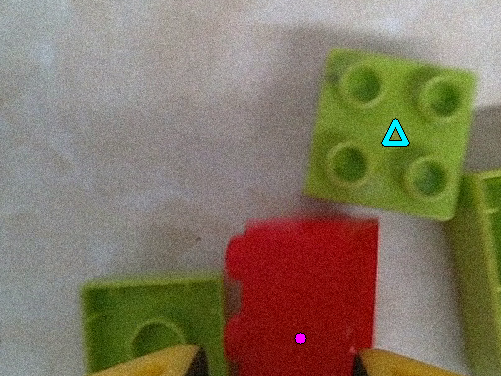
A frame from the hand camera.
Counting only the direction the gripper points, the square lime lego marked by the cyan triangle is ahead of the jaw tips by 26 millimetres.
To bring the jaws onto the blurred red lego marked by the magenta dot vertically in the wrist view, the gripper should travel 18 millimetres up.
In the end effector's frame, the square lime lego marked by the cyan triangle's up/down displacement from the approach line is 39 millimetres up.
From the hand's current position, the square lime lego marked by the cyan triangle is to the right.
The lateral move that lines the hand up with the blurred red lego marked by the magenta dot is 3 millimetres to the right.
